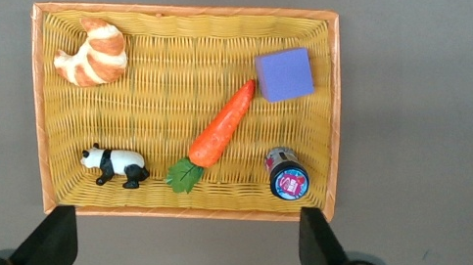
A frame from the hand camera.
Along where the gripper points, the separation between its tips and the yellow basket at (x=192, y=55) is 39 cm.
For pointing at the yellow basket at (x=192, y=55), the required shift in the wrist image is up.
